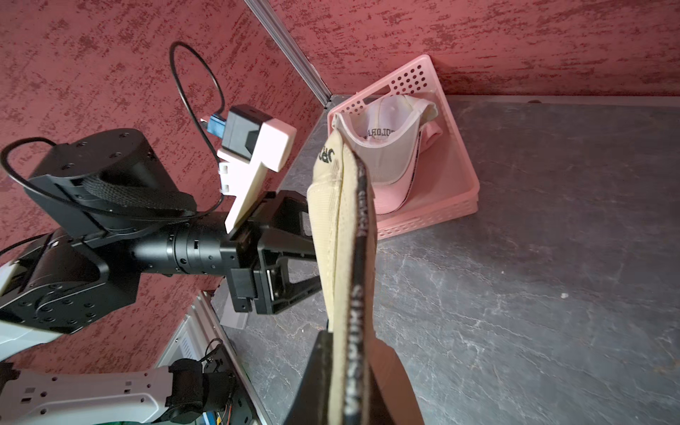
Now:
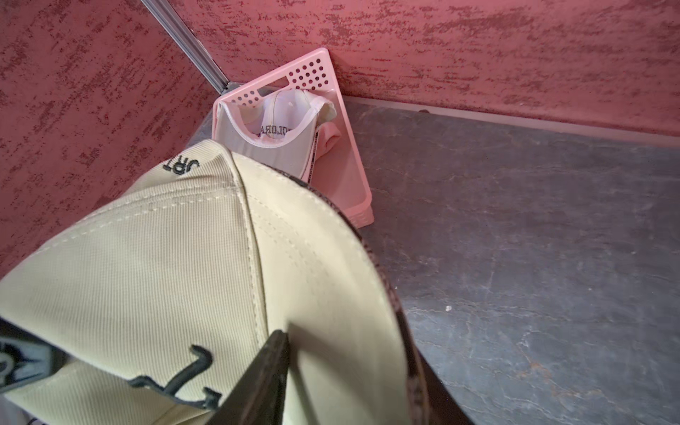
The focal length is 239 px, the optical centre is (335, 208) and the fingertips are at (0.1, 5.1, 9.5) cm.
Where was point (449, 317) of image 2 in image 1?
[566, 304]
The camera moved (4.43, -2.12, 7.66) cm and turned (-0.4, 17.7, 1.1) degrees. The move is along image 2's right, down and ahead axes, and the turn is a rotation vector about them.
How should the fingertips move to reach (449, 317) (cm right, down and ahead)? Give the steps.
Same point in image 1: (566, 304)
Lens distortion: small
With the camera's turn undone = (566, 304) rotated by (0.4, -17.7, -1.1) degrees = (454, 280)
Parallax in y = 280 − 317 = -37 px
Pixels from centre = 280 − 208 = 72 px
Depth = (focal length × move down − pixels from centre × move ahead) ÷ parallax = (239 × (-2.12) − 72 × 7.66) ÷ (-37) = (-506.68 − 551.52) ÷ (-37) = -1058.2 ÷ (-37) = 28.6 cm
Right of the camera ≈ 13.7 cm
Down from the camera ≈ 12.2 cm
From the fingertips = (right, down, depth) − fingertips = (13.7, 12.2, 28.6) − (0.1, 5.1, 9.5) = (13.6, 7.1, 19.1) cm
Between the fingers? no
